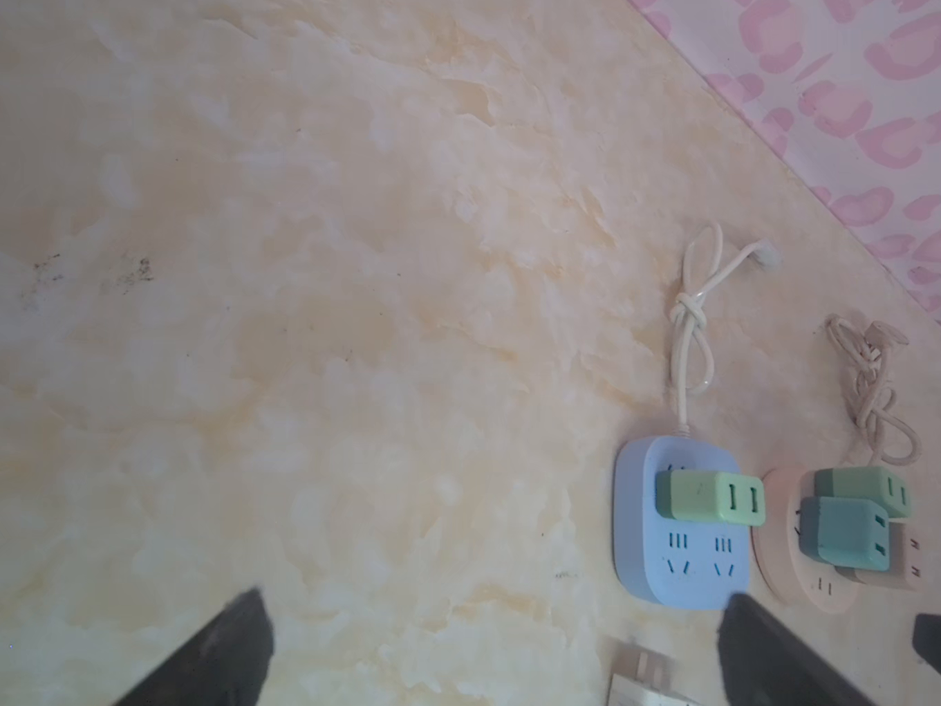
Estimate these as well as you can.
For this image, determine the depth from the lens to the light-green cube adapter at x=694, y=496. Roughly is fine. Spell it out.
Ten inches

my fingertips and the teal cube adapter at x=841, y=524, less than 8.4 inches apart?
No

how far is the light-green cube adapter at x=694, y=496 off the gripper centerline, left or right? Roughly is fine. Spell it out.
Five inches to the right

